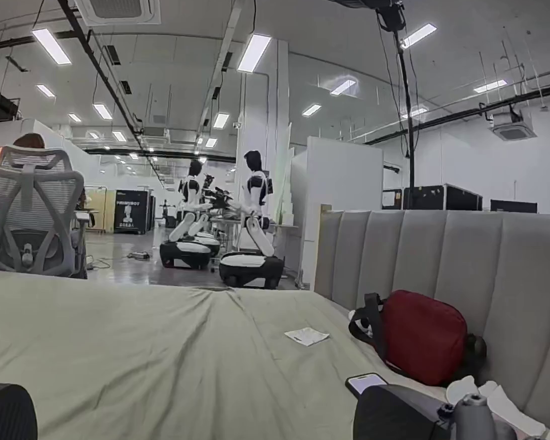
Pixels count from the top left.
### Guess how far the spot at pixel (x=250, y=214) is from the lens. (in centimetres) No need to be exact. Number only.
307

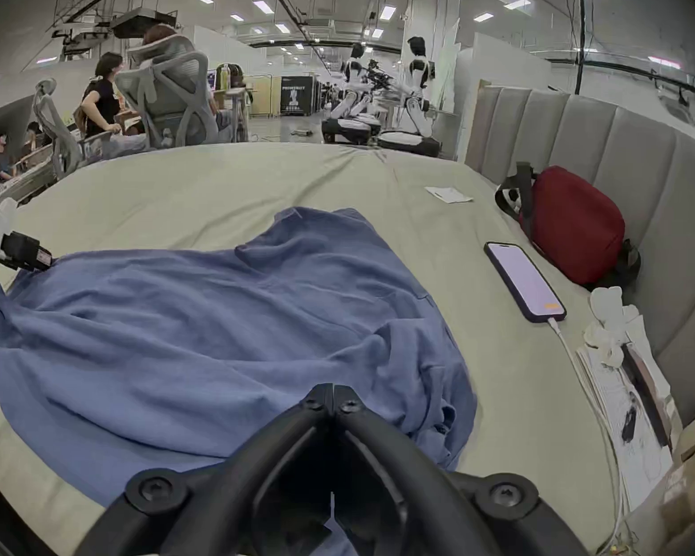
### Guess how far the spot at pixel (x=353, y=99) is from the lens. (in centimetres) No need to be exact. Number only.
303

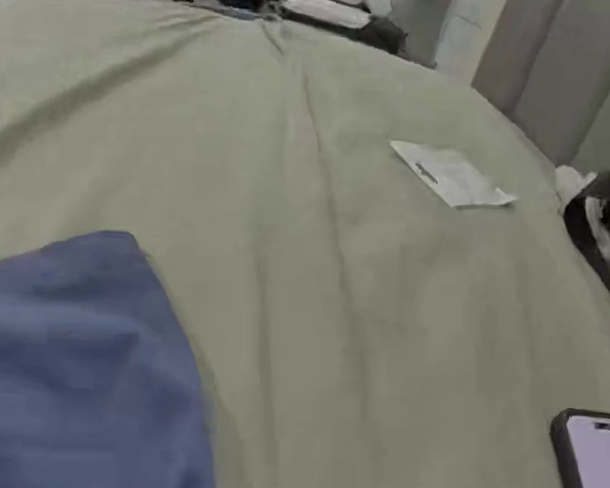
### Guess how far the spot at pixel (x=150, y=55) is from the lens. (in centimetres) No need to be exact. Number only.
40

